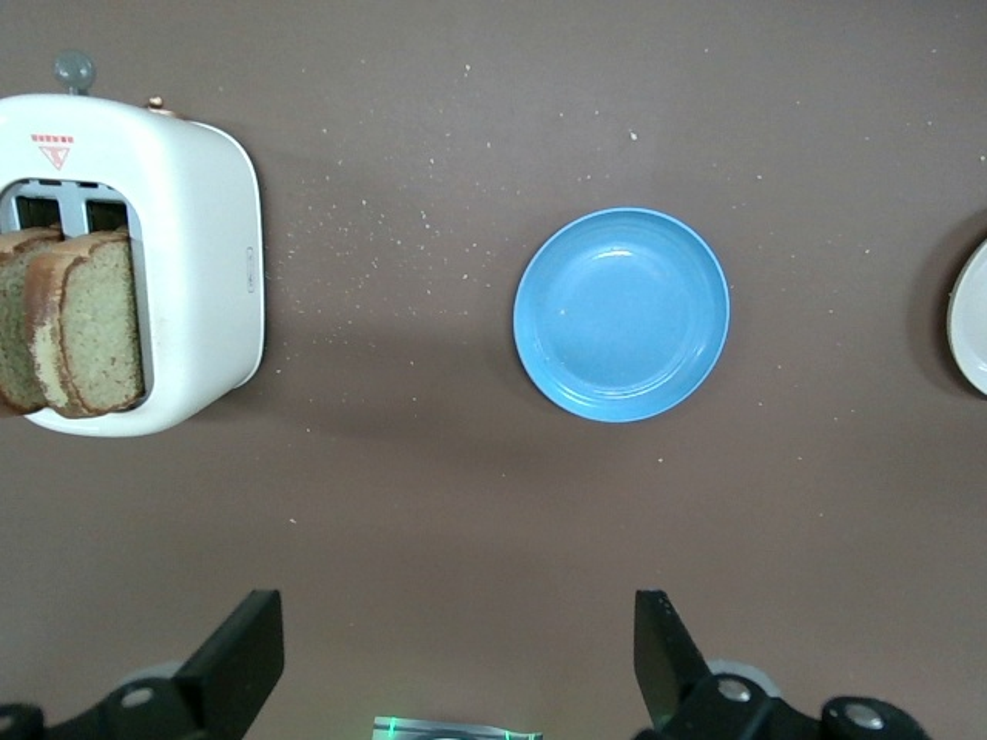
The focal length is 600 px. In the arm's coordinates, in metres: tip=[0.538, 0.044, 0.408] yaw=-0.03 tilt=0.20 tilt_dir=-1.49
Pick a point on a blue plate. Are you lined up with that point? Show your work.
Blue plate: pixel (622, 307)
Where the gripper would land: (476, 317)
Error right in the image ~ 0.136 m
Error up in the image ~ 0.007 m
Image right, in the arm's axes = (cos(yaw), sin(yaw)) = (cos(-0.03), sin(-0.03)) = (1.000, -0.030)
Image up, in the arm's axes = (-sin(yaw), cos(yaw)) = (0.030, 1.000)
Move = error right * image right + error up * image up = 0.136 * (1.000, -0.030) + 0.007 * (0.030, 1.000) = (0.136, 0.003) m
Target = tip + move = (0.538, 0.044) + (0.136, 0.003) = (0.674, 0.047) m
Distance to move = sqrt(0.136**2 + 0.003**2) = 0.136 m
Lined up (within 0.02 m)? 0.136 >= 0.02, so no
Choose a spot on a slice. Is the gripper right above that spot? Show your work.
Slice: pixel (84, 339)
Where the gripper would land: (476, 317)
Error right in the image ~ -0.224 m
Error up in the image ~ 0.034 m, after correcting for the viewing angle (in raw pixels, the point is below the landing spot)
Image right, in the arm's axes = (cos(yaw), sin(yaw)) = (cos(-0.03), sin(-0.03)) = (1.000, -0.030)
Image up, in the arm's axes = (-sin(yaw), cos(yaw)) = (0.030, 1.000)
Move = error right * image right + error up * image up = -0.224 * (1.000, -0.030) + 0.034 * (0.030, 1.000) = (-0.223, 0.041) m
Target = tip + move = (0.538, 0.044) + (-0.223, 0.041) = (0.315, 0.085) m
Distance to move = sqrt((-0.223)**2 + 0.041**2) = 0.227 m
Lined up (within 0.02 m)? 0.227 >= 0.02, so no
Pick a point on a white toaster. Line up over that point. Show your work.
White toaster: pixel (87, 162)
Where the gripper would land: (476, 317)
Error right in the image ~ -0.234 m
Error up in the image ~ 0.134 m
Image right, in the arm's axes = (cos(yaw), sin(yaw)) = (cos(-0.03), sin(-0.03)) = (1.000, -0.030)
Image up, in the arm's axes = (-sin(yaw), cos(yaw)) = (0.030, 1.000)
Move = error right * image right + error up * image up = -0.234 * (1.000, -0.030) + 0.134 * (0.030, 1.000) = (-0.230, 0.141) m
Target = tip + move = (0.538, 0.044) + (-0.230, 0.141) = (0.308, 0.185) m
Distance to move = sqrt((-0.230)**2 + 0.141**2) = 0.270 m
Lined up to begin with (within 0.02 m)? 0.270 >= 0.02, so no
